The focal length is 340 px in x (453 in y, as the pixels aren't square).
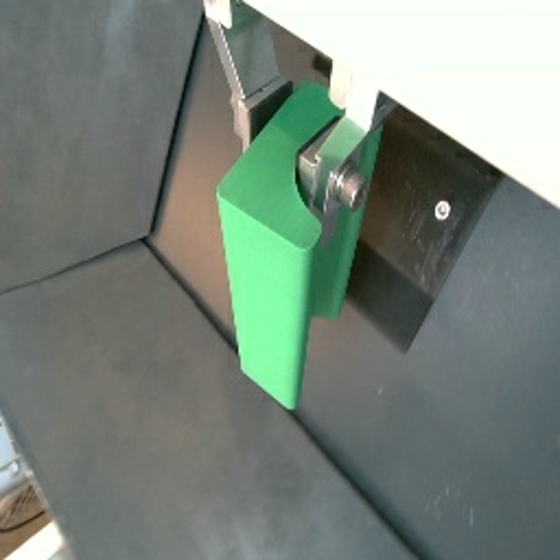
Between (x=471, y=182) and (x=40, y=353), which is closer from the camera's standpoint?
(x=471, y=182)

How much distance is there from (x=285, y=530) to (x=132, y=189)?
0.314 m

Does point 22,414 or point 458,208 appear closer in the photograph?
point 458,208

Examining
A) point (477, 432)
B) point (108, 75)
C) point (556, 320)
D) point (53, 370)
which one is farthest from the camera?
point (53, 370)

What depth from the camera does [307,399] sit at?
0.334 metres

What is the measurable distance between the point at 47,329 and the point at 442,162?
1.412ft

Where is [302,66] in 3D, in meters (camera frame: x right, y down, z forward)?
(0.025, -0.138, 0.292)

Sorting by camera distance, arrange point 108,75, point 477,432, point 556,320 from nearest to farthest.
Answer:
point 556,320, point 477,432, point 108,75

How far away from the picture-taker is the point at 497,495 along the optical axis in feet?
0.836

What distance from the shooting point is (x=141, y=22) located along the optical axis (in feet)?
1.077

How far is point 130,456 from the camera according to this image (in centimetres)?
33.7

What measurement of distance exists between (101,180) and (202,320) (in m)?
0.166

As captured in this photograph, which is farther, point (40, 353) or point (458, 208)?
point (40, 353)

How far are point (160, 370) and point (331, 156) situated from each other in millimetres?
311

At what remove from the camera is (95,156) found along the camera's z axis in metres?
0.374

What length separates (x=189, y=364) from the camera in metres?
0.364

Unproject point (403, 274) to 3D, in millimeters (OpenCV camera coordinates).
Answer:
(101, -3, 264)

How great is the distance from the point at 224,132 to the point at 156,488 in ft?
0.887

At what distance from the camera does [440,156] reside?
0.240m

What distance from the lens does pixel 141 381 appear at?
14.28 inches

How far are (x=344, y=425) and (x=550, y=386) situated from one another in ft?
0.515

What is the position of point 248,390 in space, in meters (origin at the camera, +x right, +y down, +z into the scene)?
(-0.026, 0.085, 0.348)

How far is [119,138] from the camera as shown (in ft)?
1.210
